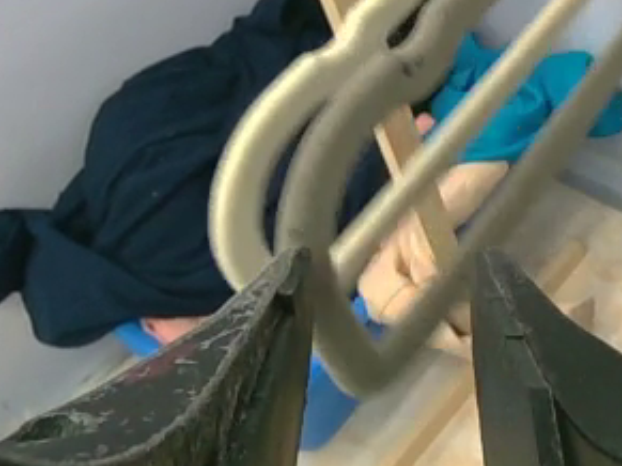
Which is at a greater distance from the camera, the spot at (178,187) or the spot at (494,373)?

The spot at (178,187) sits farther back.

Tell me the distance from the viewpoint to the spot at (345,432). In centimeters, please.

Estimated at 71.2 cm.

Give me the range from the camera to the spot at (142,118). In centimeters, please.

The camera is 75.5 cm from the spot at (142,118).

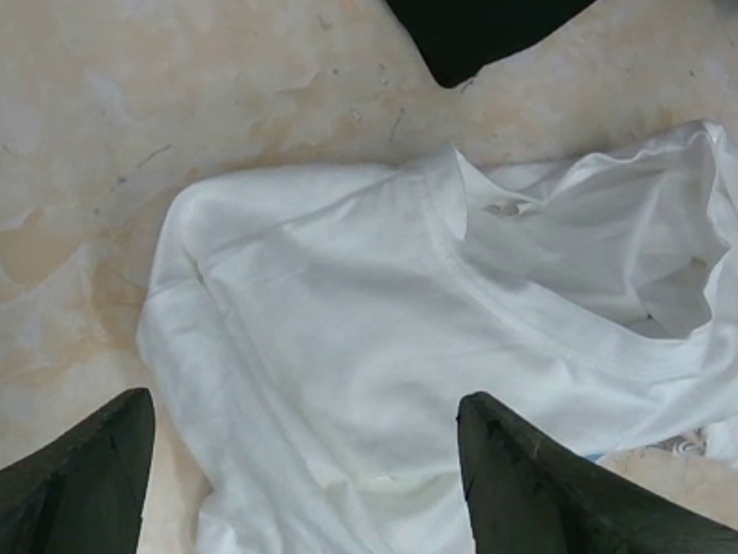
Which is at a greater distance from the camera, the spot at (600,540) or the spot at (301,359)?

The spot at (301,359) sits farther back.

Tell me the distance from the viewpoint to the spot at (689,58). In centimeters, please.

Estimated at 44.8 cm.

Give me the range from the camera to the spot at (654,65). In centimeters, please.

The camera is 43.7 cm from the spot at (654,65).

